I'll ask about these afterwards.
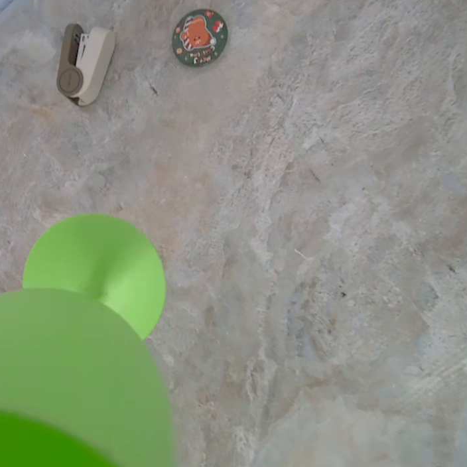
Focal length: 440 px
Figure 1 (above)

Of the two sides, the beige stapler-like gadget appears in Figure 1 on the left.
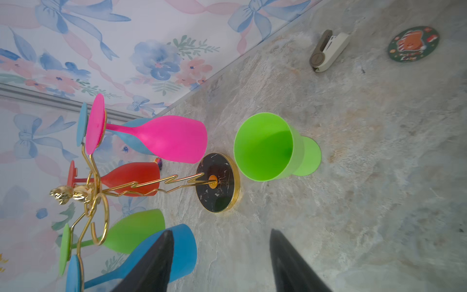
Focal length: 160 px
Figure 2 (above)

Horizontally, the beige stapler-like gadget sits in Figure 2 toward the right.
